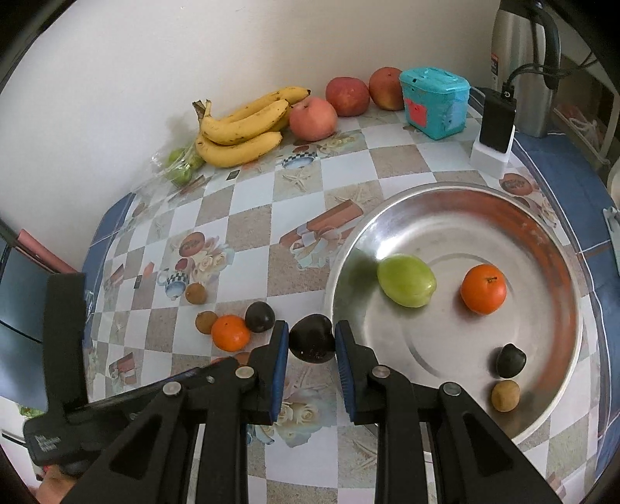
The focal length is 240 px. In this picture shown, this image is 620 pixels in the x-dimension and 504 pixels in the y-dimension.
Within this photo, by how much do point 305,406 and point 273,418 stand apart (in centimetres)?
13.1

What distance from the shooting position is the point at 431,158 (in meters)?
0.246

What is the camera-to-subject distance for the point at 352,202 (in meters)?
0.252

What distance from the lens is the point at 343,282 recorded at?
18.8cm

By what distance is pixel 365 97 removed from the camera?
0.302 meters

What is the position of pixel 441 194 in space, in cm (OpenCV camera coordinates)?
(12.4, -6.7, 19.0)

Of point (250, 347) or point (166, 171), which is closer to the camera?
point (250, 347)

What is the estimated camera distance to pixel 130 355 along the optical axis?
268 mm

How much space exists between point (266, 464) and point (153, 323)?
0.775 feet

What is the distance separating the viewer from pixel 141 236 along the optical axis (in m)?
0.379

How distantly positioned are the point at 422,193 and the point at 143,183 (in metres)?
0.500

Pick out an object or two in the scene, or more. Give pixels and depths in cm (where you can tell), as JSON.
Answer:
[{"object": "steel plate", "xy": [541, 247]}, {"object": "small brown fruit", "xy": [505, 396]}, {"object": "teal box", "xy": [434, 102], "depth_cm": 20.7}, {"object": "steel flask", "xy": [519, 57]}, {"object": "dark plum", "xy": [311, 339], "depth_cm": 11.8}, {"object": "black charger", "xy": [497, 120]}]

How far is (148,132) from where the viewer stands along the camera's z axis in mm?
408

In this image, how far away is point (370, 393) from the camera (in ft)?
0.227

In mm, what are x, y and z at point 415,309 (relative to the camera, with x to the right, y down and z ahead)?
(90, 36, 184)

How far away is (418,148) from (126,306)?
513 millimetres

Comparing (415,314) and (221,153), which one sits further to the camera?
(221,153)

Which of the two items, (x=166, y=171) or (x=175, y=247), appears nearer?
(x=175, y=247)
